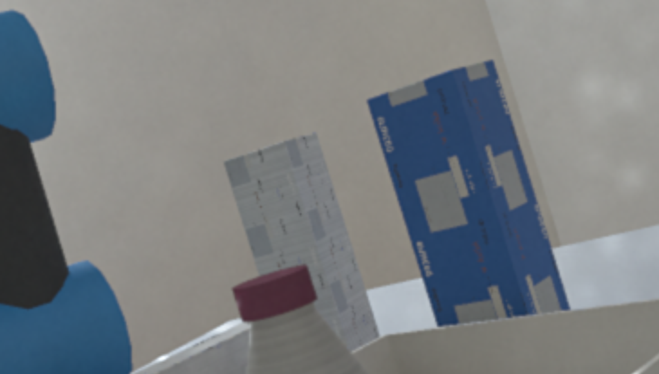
Of the bin at pixel x=549, y=373 and the box at pixel x=302, y=230, the one with the larger depth is the box.
The image puts the spot at x=343, y=317 at a depth of 91.6 cm.
As far as I can tell, the spot at x=571, y=277 is 108.2 cm from the camera.
